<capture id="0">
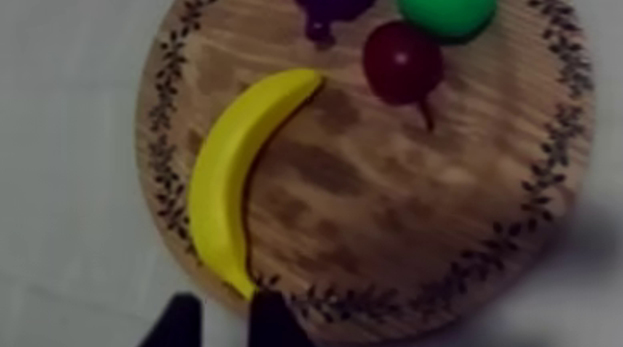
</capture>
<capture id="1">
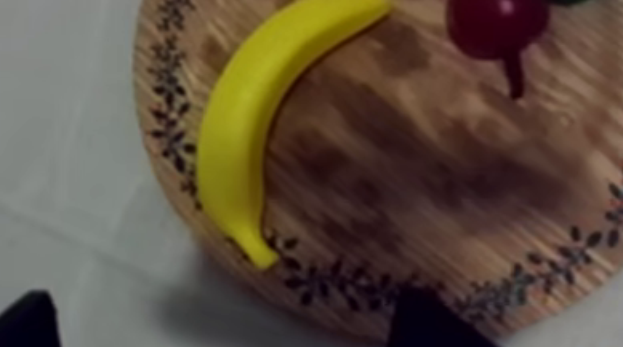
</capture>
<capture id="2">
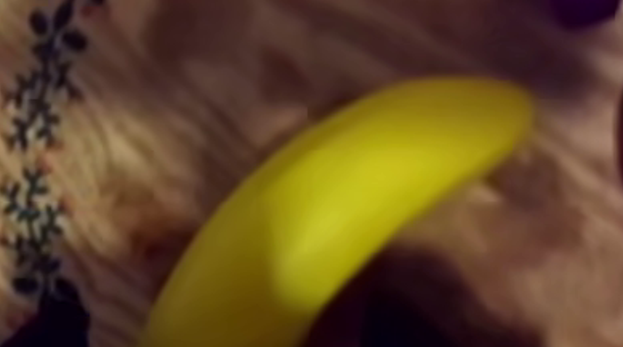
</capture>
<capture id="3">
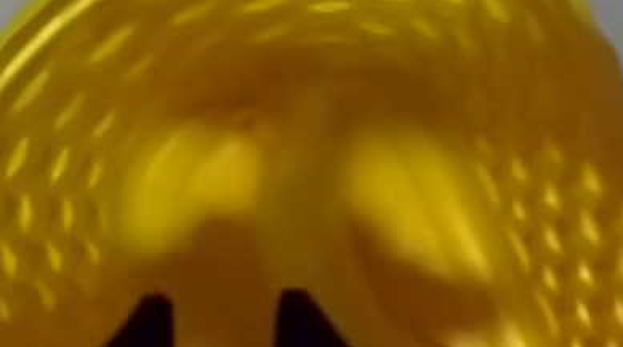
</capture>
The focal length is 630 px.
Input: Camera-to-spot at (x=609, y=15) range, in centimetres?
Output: As far as I can tell, the spot at (x=609, y=15) is 25.3 centimeters from the camera.
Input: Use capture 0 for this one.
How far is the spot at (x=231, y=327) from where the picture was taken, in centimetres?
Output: The camera sees the spot at (x=231, y=327) at a depth of 39.1 centimeters.
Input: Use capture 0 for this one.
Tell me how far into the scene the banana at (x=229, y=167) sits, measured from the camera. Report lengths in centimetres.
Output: The scene depth at the banana at (x=229, y=167) is 37.8 centimeters.
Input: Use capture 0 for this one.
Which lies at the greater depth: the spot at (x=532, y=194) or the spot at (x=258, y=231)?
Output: Looking at the spot at (x=532, y=194) and the spot at (x=258, y=231), the one further back is the spot at (x=258, y=231).
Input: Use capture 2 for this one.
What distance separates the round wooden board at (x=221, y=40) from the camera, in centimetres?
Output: Seen from the camera, the round wooden board at (x=221, y=40) lies at a depth of 15.1 centimeters.
